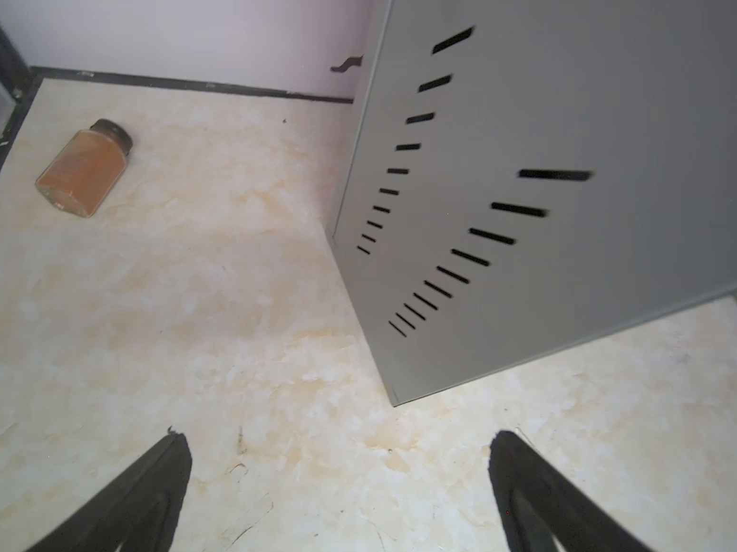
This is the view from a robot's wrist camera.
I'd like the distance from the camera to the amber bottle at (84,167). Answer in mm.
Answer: ~348 mm.
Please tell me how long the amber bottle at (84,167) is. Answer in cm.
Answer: ~11.2 cm.
